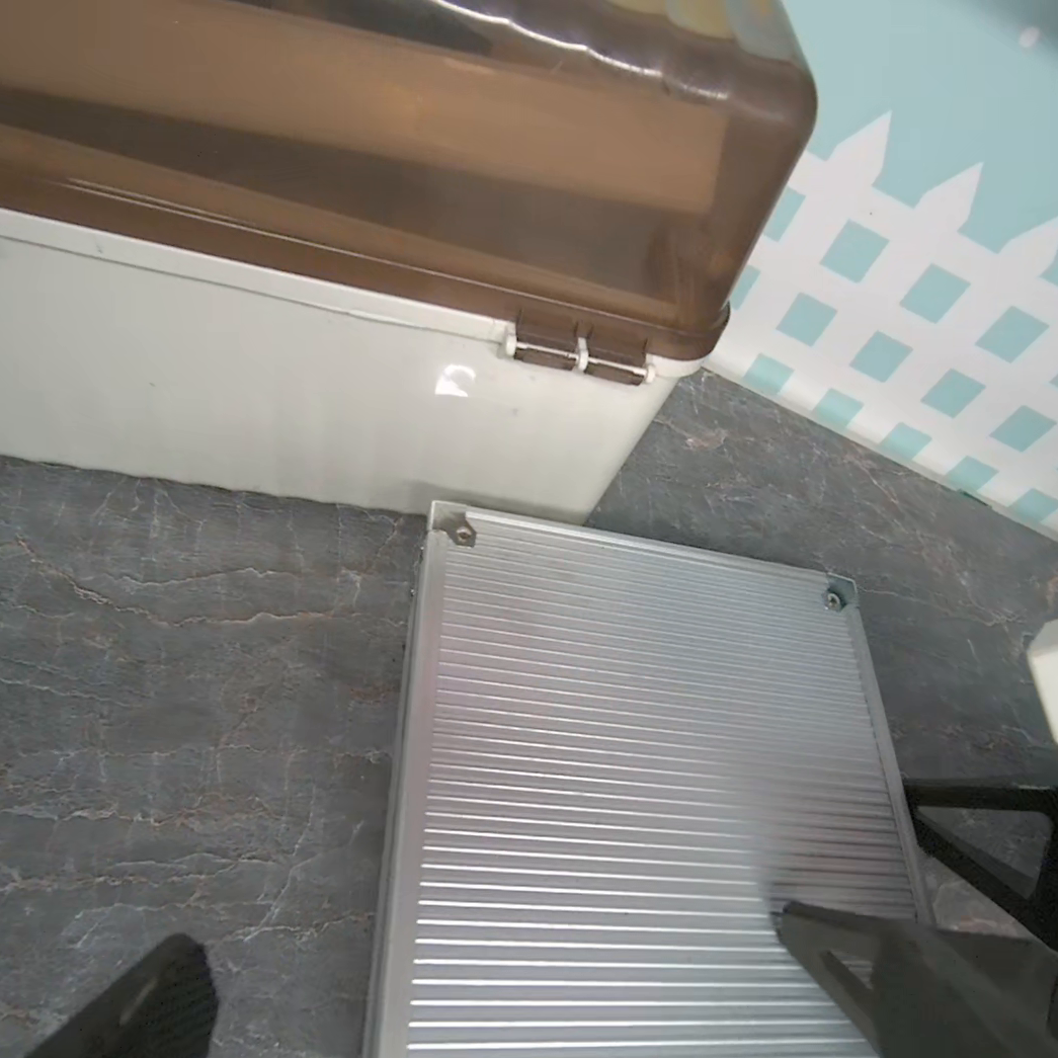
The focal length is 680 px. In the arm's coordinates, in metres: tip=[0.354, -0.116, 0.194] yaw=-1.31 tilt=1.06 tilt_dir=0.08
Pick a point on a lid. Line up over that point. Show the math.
Lid: at (535, 162)
Spot straight below the gripper: (407, 1012)
Gap right in the image ≈ -0.002 m
Gap up in the image ≈ 0.195 m
Image right, in the arm's axes = (cos(yaw), sin(yaw)) = (cos(-1.31), sin(-1.31)) = (0.258, -0.966)
Image up, in the arm's axes = (-sin(yaw), cos(yaw)) = (0.966, 0.258)
Move = gap right × image right + gap up × image up = -0.002 × (0.258, -0.966) + 0.195 × (0.966, 0.258) = (0.188, 0.052) m
Goal = tip + move = (0.354, -0.116) + (0.188, 0.052) = (0.542, -0.064) m
Distance to move = √(0.188² + 0.052²) = 0.195 m
Lined up to begin with (within 0.02 m)? 0.195 ≥ 0.02, so no
